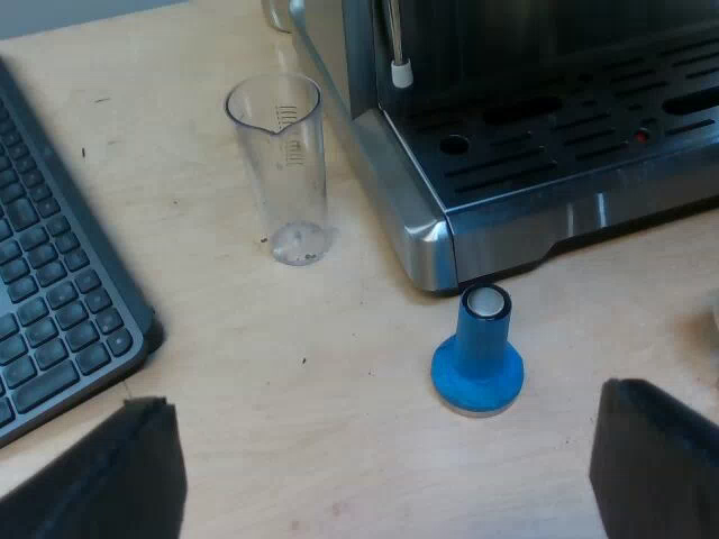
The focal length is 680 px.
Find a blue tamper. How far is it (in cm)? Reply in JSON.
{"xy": [481, 358], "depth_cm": 34.6}
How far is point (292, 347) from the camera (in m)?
0.405
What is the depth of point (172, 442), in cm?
11.6
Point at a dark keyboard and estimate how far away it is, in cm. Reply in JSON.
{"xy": [51, 292], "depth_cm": 41.9}
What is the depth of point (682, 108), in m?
0.449
